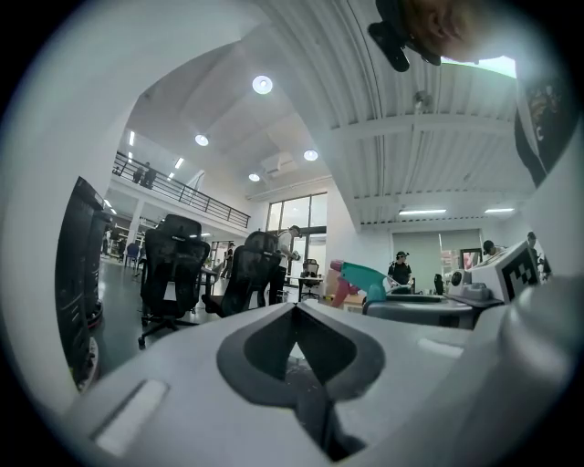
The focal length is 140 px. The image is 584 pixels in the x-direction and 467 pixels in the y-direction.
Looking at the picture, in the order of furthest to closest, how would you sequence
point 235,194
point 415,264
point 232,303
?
point 235,194
point 415,264
point 232,303

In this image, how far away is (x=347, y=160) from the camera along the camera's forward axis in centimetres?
196.9

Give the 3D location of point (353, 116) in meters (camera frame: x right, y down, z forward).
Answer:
(0.722, -1.405, 1.267)

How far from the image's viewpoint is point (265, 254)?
1152 mm

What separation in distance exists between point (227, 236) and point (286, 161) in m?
4.52

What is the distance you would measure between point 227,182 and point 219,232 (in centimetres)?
253.9

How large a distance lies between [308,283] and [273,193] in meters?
4.43

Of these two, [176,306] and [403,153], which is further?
[403,153]

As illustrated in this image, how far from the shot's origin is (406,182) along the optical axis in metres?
2.13

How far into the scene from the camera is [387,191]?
2.56m

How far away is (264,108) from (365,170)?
3557 mm

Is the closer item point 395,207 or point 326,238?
point 395,207

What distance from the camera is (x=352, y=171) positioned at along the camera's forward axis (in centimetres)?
222.0

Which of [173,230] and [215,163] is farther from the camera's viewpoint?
[215,163]

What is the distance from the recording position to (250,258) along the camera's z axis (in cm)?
107.3

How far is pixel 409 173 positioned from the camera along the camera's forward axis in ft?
6.21

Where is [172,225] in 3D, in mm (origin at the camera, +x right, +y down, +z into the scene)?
(-889, -60, 822)

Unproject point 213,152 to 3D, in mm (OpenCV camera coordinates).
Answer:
(-3556, -3622, 5117)

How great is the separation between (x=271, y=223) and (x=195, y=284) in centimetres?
583.3

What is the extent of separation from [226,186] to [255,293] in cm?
663.2

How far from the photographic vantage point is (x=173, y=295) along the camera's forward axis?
82.3 centimetres

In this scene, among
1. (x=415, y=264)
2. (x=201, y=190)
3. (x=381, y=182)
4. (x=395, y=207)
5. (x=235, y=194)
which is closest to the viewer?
(x=381, y=182)

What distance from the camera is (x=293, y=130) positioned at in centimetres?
388.5
